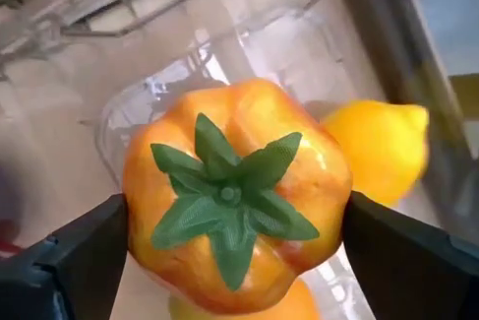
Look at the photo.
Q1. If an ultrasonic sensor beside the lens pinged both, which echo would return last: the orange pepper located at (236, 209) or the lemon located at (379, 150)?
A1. The lemon.

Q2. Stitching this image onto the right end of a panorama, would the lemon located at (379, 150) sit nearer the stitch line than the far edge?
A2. No.

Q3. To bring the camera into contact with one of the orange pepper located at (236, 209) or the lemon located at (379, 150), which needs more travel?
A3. The lemon.

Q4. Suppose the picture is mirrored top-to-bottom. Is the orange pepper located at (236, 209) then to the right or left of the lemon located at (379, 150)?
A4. Left.

